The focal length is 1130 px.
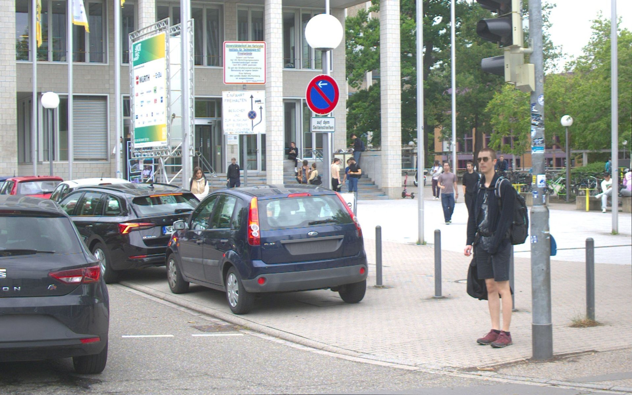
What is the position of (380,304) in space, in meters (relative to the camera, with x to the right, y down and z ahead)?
(0.80, 1.34, 13.68)

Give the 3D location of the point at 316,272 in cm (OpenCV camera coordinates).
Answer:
(3, 89, 1279)

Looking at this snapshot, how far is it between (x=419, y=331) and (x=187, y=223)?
4526 millimetres

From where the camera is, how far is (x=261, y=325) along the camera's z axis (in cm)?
1249

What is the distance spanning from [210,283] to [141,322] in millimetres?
1876

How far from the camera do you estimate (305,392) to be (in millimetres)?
8462

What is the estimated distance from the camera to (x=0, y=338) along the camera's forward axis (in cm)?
780

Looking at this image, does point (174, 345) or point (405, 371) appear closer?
point (405, 371)

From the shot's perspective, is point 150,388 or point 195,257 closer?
point 150,388

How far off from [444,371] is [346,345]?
5.68ft

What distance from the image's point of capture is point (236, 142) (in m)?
51.4

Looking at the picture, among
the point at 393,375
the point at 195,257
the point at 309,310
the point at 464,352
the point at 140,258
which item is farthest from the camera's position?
the point at 140,258

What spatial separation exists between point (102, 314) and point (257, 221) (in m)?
4.91

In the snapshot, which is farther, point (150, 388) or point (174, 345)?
point (174, 345)

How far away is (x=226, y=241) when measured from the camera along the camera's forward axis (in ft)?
42.9

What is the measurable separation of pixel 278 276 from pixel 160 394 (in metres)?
4.46

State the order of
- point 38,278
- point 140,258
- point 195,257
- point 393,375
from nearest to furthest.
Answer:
point 38,278, point 393,375, point 195,257, point 140,258

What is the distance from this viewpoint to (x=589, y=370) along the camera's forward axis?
9.09 meters

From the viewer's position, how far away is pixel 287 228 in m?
12.9

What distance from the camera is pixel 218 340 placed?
11486mm

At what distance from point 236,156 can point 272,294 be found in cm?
3846

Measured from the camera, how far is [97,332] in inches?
317

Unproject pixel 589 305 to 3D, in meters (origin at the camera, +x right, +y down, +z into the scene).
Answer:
(3.17, 1.29, 13.01)
